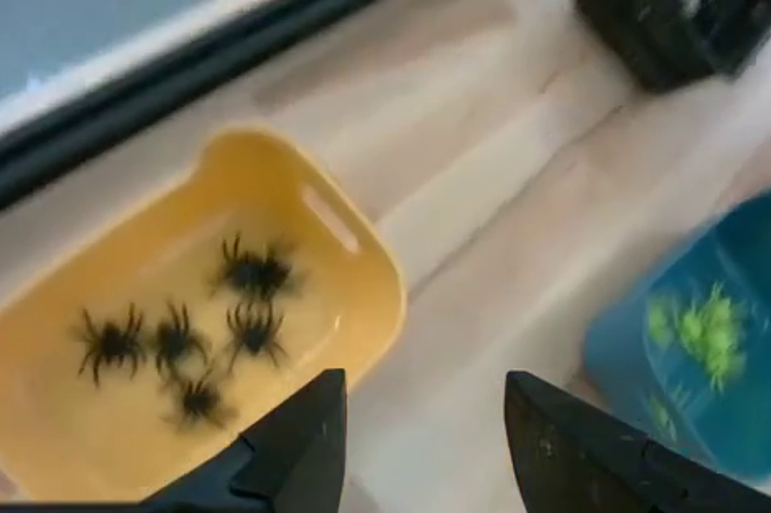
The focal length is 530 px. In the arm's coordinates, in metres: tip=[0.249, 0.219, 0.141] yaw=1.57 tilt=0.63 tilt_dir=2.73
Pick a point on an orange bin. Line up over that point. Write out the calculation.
Orange bin: pixel (46, 410)
Spot straight below the gripper: (314, 408)
Error right in the image ≈ -0.107 m
Error up in the image ≈ -0.002 m
Image right, in the arm's axes = (cos(yaw), sin(yaw)) = (cos(1.57), sin(1.57)) = (0.001, 1.000)
Image up, in the arm's axes = (-sin(yaw), cos(yaw)) = (-1.000, 0.001)
Move = error right * image right + error up * image up = -0.107 * (0.001, 1.000) + (-0.002) * (-1.000, 0.001) = (0.002, -0.107) m
Goal = tip + move = (0.249, 0.219) + (0.002, -0.107) = (0.251, 0.112) m
Length of the move = sqrt(0.002^2 + (-0.107)^2) = 0.107 m
Lined up to begin with (within 0.02 m)? 0.107 >= 0.02, so no
